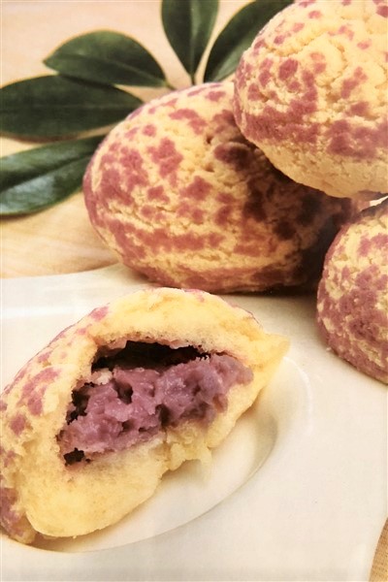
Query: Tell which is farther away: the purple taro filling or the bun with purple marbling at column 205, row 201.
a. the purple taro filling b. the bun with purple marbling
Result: b
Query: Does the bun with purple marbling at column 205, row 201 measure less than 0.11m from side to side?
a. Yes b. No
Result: a
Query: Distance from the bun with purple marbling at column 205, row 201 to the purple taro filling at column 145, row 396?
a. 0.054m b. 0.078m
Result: b
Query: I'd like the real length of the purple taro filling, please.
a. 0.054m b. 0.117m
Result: a
